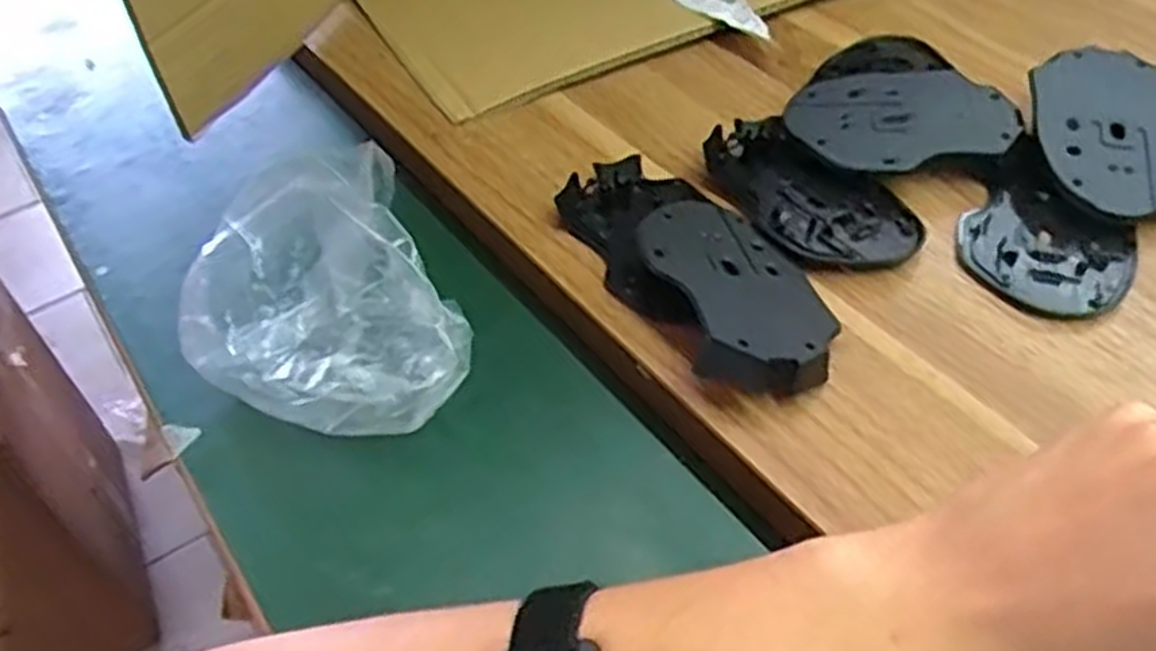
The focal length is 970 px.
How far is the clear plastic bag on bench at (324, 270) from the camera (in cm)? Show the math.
Endpoints: (177, 333), (473, 333)
True size ~ 13.1 cm
Apparent size = 473 - 177 = 296 px
Distance from the camera = focal length * true size / apparent size = 970 * 13.1 / 296 = 42.9 cm
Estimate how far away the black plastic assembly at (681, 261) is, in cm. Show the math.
Endpoints: (593, 164), (825, 381)
True size ~ 14.2 cm
Apparent size = sqrt((825 - 593)**2 + (381 - 164)**2) = 318 px
Distance from the camera = focal length * true size / apparent size = 970 * 14.2 / 318 = 43.3 cm
